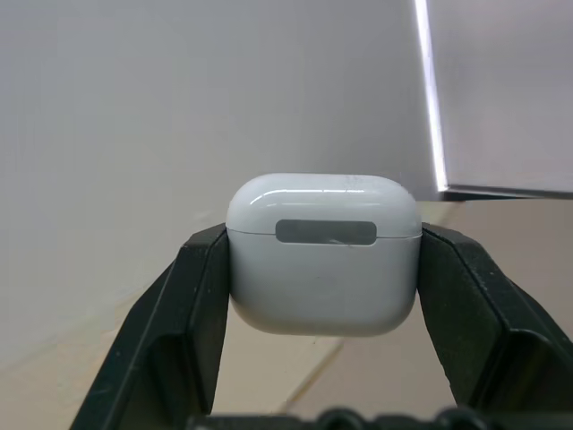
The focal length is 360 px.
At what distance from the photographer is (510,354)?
6.1cm

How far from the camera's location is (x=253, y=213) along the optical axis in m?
0.083

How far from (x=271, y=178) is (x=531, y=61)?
1012 millimetres

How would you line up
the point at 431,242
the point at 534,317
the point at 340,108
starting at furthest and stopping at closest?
1. the point at 340,108
2. the point at 431,242
3. the point at 534,317

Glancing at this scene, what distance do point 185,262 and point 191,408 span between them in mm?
29

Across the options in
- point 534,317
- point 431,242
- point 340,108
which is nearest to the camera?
point 534,317

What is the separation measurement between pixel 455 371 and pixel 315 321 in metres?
0.033

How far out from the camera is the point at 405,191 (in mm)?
87

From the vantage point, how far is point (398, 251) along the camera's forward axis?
85 mm

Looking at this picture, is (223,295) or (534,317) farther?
(223,295)

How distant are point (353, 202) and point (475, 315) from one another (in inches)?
1.36

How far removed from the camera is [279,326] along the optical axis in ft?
0.300

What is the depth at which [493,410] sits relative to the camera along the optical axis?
64 mm

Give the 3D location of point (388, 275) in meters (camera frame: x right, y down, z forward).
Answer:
(0.025, 0.015, 0.086)

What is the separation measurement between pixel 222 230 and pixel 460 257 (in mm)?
55

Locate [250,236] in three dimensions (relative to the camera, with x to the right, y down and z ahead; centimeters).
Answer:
(-0.9, 0.5, 8.5)

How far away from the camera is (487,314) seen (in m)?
0.062

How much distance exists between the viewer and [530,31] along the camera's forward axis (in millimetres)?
822

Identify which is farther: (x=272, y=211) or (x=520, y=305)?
(x=272, y=211)

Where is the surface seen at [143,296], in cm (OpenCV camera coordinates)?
(-2.7, 1.5, 6.5)

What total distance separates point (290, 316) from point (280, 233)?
0.87 inches

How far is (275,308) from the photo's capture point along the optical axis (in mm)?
89
